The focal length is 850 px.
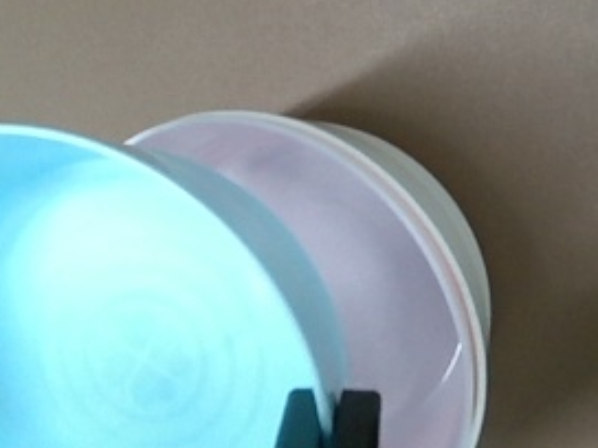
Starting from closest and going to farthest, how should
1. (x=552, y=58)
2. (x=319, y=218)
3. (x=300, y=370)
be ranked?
(x=300, y=370) < (x=552, y=58) < (x=319, y=218)

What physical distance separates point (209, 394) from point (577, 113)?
4.47 inches

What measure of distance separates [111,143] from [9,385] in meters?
0.086

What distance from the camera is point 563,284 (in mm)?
226

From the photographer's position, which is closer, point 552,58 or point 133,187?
point 133,187

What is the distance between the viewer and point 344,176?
0.227m

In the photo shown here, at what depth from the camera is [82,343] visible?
208mm

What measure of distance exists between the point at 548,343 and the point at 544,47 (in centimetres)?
8.1

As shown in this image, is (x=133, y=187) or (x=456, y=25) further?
(x=456, y=25)

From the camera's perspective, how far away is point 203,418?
8.00 inches

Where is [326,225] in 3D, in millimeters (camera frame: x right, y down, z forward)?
(8, 0, 233)

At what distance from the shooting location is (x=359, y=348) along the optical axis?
0.754 ft

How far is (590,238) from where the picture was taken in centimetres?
21.9

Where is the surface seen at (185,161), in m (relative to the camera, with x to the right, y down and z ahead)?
(-0.021, -0.012, 0.164)

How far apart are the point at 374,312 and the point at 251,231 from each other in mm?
86

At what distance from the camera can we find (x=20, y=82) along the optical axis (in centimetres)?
29.7

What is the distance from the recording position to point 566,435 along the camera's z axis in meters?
0.237

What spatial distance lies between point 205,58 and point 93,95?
0.046 metres

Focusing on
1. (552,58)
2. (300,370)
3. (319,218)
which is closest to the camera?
(300,370)

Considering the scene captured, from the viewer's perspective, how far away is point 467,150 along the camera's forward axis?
0.751 feet

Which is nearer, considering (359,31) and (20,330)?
(20,330)

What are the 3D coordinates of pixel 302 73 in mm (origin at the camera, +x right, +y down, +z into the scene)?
(1, -44, 247)

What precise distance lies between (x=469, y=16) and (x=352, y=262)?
0.073 meters
